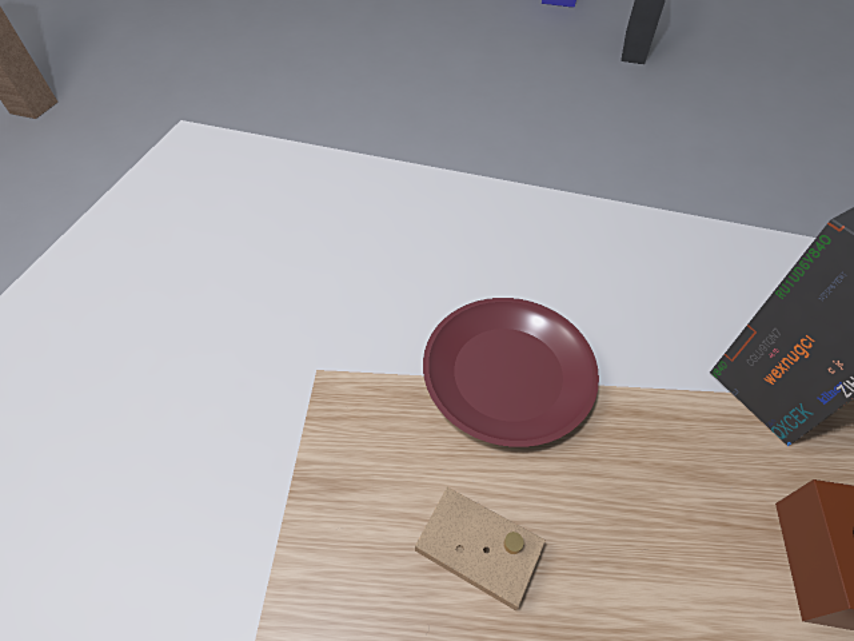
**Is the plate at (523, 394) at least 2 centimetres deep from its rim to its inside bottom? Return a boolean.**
False

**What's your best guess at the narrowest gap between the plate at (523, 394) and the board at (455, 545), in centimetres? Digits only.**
4

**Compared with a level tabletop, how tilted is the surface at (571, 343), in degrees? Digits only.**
30

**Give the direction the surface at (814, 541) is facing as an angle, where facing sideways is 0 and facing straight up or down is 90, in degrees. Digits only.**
0

